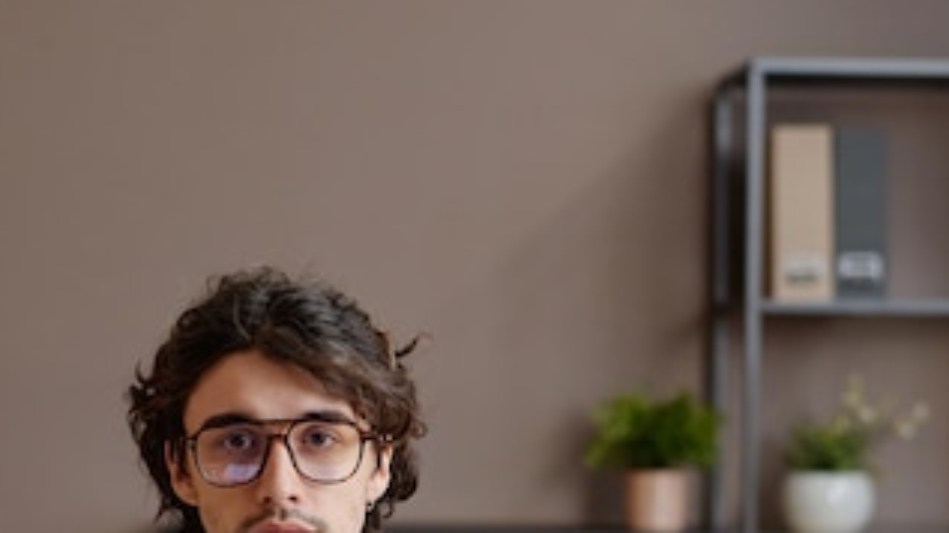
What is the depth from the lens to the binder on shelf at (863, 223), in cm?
451.2
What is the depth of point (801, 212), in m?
4.465
